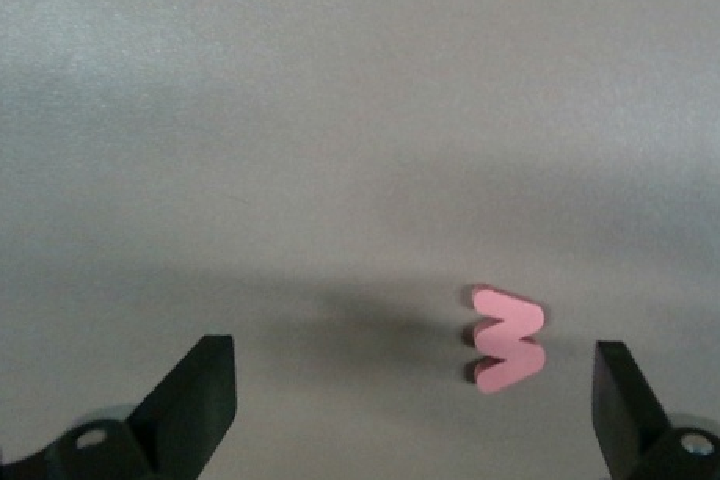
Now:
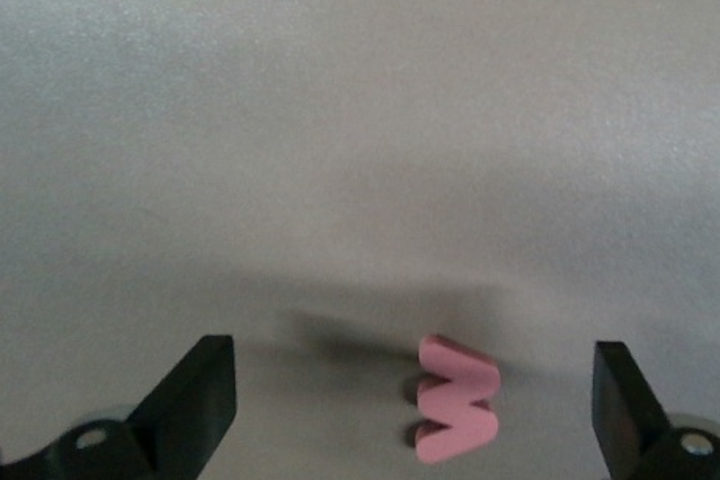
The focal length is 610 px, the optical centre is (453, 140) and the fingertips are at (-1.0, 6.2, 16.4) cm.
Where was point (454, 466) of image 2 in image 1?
[511, 393]
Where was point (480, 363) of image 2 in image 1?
[526, 304]
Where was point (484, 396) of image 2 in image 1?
[532, 332]
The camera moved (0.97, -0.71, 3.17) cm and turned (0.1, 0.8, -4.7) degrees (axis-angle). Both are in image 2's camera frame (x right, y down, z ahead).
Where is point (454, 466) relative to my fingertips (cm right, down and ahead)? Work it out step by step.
Same point in image 1: (511, 393)
Lens distortion: small
Corrected for the turn = (511, 393) rotated by (-0.1, -0.8, 4.7) degrees = (482, 398)
Shift in y = 398 − 466 = -68 px
Pixels from centre = 398 − 140 = 258 px
Depth = (focal length × move down − pixels from centre × move ahead) ÷ shift = (610 × (-0.71) − 258 × 3.17) ÷ (-68) = (-433.1 − 817.86) ÷ (-68) = -1250.96 ÷ (-68) = 18.4 cm
Right of the camera = (x − centre x) × depth ÷ focal length = (454 − 453) × 18.4 ÷ 610 = 0.0 cm
Down from the camera = (y − centre y) × depth ÷ focal length = (466 − 140) × 18.4 ÷ 610 = 9.8 cm
Offset = (right, down, depth) − fingertips = (0.0, 9.8, 18.4) − (-1.0, 6.2, 16.4) = (1.0, 3.6, 2.0) cm
Between the fingers? no
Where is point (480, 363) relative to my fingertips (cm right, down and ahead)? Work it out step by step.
Same point in image 1: (526, 304)
Lens distortion: small
Corrected for the turn = (526, 304) rotated by (-0.1, -0.8, 4.7) degrees = (504, 310)
Shift in y = 310 − 363 = -53 px
Pixels from centre = 310 − 140 = 170 px
Depth = (focal length × move down − pixels from centre × move ahead) ÷ shift = (610 × (-0.71) − 170 × 3.17) ÷ (-53) = (-433.1 − 538.9) ÷ (-53) = -972 ÷ (-53) = 18.3 cm
Right of the camera = (x − centre x) × depth ÷ focal length = (480 − 453) × 18.3 ÷ 610 = 0.8 cm
Down from the camera = (y − centre y) × depth ÷ focal length = (363 − 140) × 18.3 ÷ 610 = 6.7 cm
Offset = (right, down, depth) − fingertips = (0.8, 6.7, 18.3) − (-1.0, 6.2, 16.4) = (1.8, 0.5, 1.9) cm
Between the fingers? no
